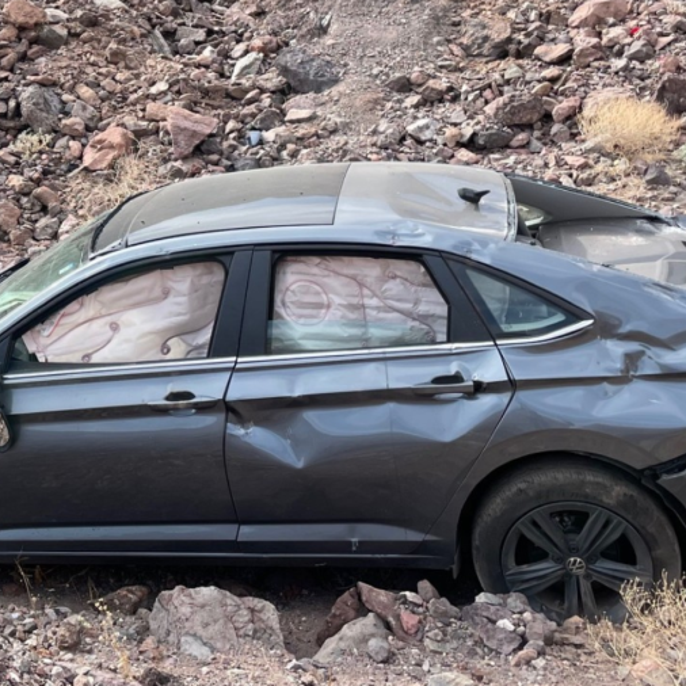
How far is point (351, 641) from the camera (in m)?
4.094
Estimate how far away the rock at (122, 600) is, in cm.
470.3
